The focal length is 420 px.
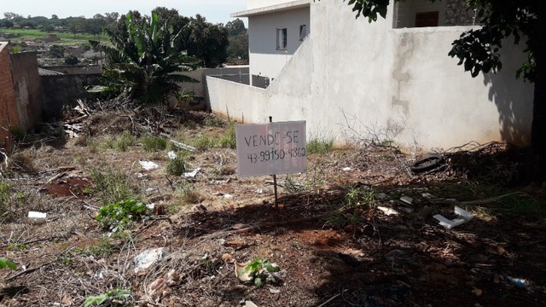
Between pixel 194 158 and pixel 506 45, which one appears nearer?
pixel 506 45

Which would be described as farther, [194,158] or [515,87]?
[194,158]

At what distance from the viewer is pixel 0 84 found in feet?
36.3

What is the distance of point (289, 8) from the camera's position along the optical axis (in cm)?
1766

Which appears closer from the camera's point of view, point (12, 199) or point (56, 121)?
point (12, 199)

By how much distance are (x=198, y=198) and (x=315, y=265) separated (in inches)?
106

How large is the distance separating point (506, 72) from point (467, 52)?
3.15 feet

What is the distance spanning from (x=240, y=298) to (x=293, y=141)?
1.79 metres

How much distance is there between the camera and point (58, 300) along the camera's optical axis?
329 cm

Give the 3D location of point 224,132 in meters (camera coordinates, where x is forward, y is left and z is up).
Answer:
(13.34, 1.55, 0.67)

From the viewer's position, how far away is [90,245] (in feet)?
14.1

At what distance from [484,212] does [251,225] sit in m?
2.45

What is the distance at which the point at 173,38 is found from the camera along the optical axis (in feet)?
53.9

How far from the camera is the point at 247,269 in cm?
323

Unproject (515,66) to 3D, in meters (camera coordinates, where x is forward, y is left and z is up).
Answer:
(5.97, -3.49, 1.24)

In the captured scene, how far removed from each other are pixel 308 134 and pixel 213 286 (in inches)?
323

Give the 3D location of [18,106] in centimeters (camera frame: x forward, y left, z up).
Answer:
(1248, 765, 142)

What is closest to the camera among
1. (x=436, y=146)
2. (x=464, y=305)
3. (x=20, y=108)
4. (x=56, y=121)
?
(x=464, y=305)

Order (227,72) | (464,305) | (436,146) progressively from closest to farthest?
(464,305)
(436,146)
(227,72)

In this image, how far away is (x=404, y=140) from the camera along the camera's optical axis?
7.98 meters

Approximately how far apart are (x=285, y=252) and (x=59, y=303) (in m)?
1.83

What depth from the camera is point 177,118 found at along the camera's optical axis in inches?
608

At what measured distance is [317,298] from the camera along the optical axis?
2979 mm
